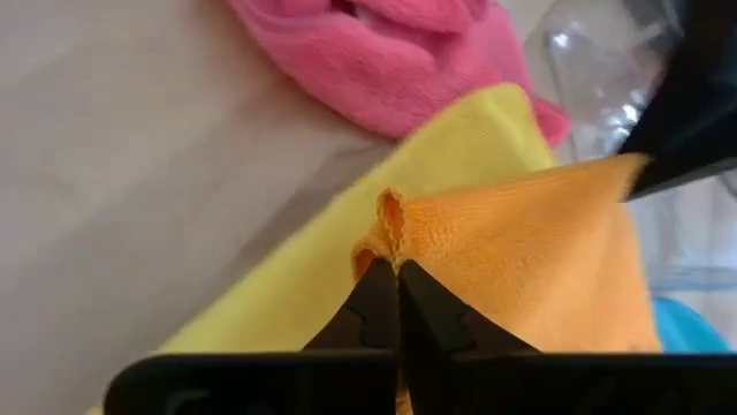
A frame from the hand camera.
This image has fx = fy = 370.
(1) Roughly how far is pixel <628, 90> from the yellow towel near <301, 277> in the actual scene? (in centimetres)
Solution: My estimate is 39.2 cm.
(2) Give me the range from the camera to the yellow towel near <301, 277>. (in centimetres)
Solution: 15.2 cm, roughly.
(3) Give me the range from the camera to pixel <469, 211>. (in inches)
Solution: Somewhere near 4.6 in.
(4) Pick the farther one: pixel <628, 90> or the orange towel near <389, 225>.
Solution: The farther one is pixel <628, 90>.
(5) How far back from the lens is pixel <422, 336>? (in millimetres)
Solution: Around 75 mm.
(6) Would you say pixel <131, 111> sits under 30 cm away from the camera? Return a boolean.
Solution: true
